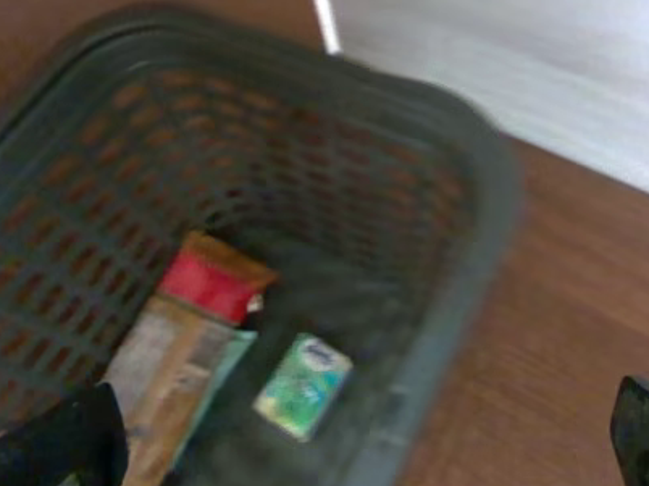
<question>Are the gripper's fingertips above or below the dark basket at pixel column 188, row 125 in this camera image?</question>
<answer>below</answer>
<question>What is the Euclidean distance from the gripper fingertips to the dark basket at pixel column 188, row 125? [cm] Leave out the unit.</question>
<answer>36.0</answer>
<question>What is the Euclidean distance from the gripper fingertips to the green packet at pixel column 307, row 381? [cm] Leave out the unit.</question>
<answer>38.6</answer>
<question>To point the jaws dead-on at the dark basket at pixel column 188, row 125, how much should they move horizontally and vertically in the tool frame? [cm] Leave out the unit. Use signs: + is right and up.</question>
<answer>[-14.3, -3.7]</answer>
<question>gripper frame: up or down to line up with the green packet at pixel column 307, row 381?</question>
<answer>down</answer>
